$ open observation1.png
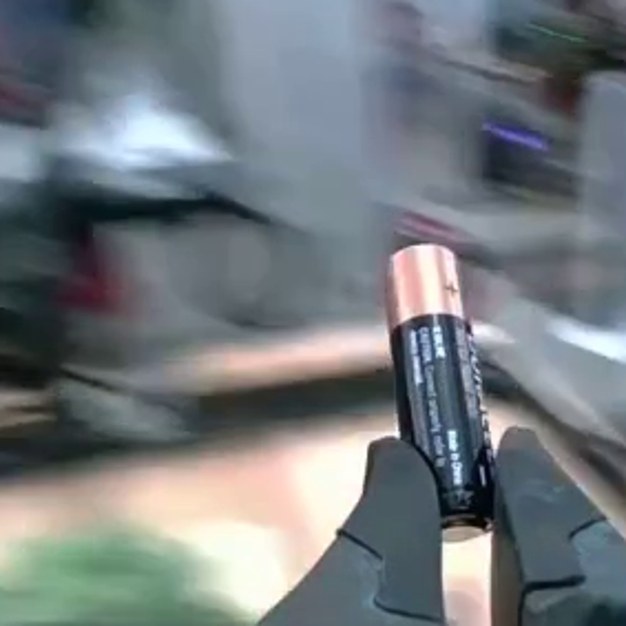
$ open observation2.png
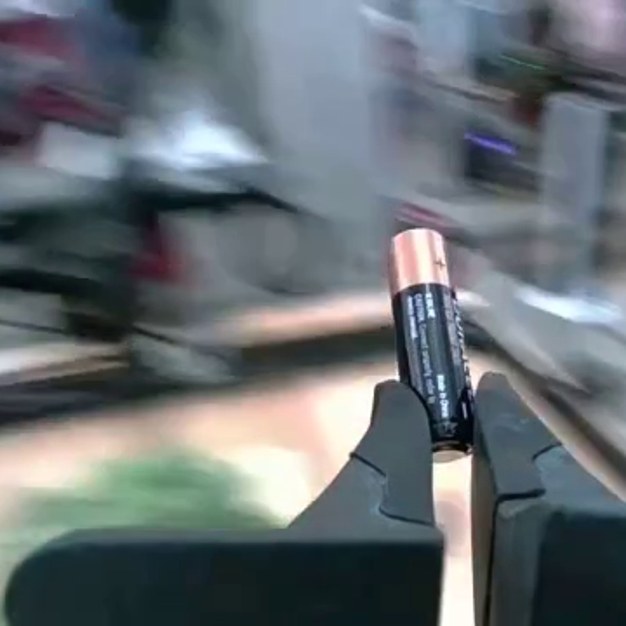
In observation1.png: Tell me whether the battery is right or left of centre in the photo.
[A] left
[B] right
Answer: [B] right
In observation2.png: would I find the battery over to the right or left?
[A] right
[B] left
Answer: [A] right
